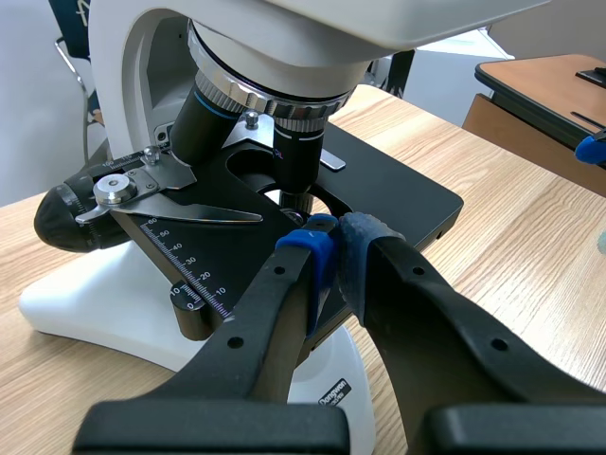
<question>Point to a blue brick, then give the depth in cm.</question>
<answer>blue brick not found</answer>
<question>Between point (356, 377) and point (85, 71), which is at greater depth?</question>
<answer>point (85, 71)</answer>
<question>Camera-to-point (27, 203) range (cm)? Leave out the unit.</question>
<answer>43.1</answer>
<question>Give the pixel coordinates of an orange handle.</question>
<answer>no orange handle visible</answer>
